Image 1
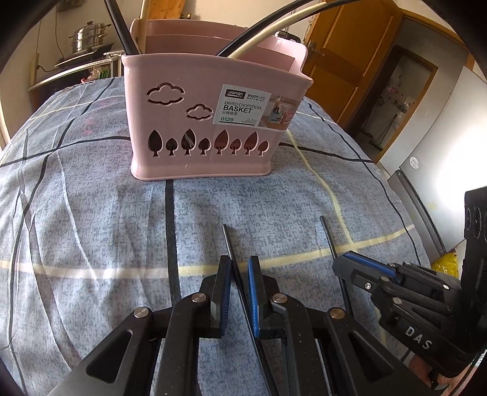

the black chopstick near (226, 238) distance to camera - 138 millimetres.
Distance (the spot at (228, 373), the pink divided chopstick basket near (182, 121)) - 174 millimetres.
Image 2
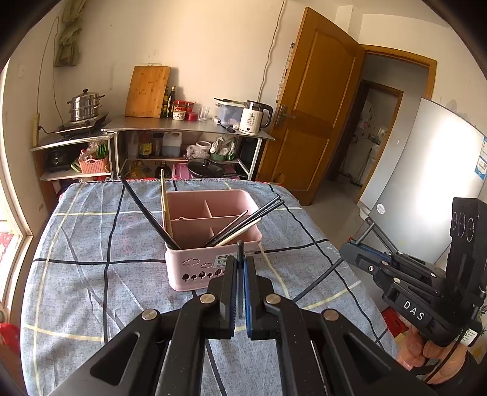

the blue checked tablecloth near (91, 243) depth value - 299 millimetres.
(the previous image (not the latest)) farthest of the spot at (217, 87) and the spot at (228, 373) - The spot at (217, 87).
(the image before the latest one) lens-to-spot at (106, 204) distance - 123 millimetres.
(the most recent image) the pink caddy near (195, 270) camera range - 279 millimetres.
